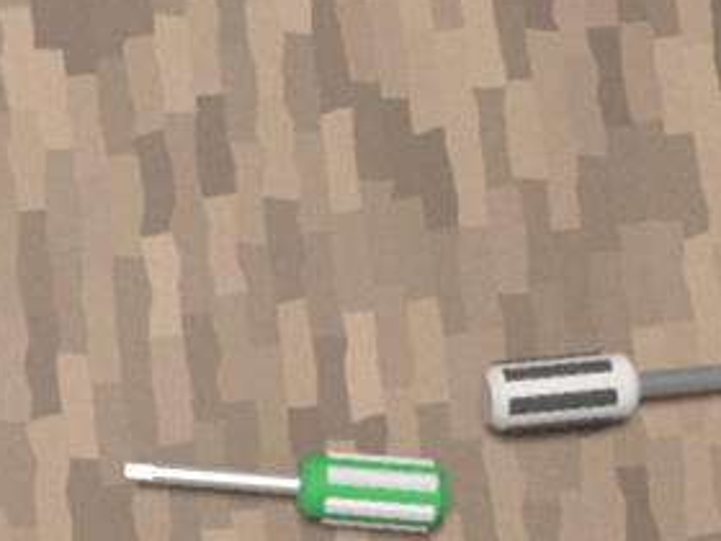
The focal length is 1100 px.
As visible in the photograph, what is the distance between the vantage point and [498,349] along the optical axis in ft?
1.45

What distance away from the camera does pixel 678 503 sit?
17.17 inches

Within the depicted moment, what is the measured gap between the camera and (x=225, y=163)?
1.465 feet

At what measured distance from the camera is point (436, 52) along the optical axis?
0.47m

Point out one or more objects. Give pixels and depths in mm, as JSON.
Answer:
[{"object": "screwdriver", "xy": [585, 390], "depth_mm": 415}]
